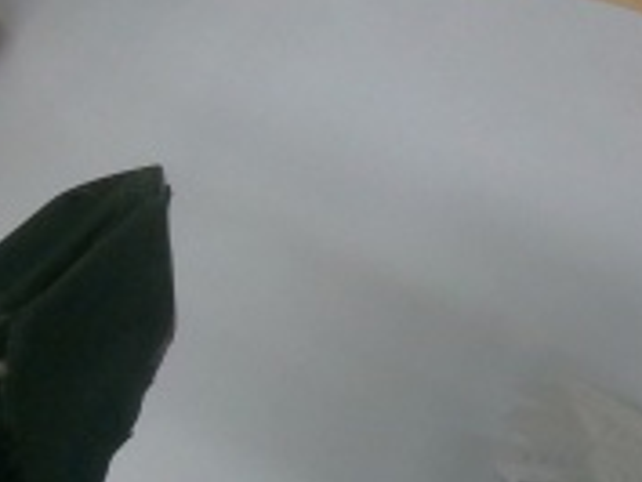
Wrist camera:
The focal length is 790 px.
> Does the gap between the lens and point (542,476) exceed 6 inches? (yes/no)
yes
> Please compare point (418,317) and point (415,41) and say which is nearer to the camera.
point (418,317)
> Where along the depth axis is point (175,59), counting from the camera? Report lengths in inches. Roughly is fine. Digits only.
12
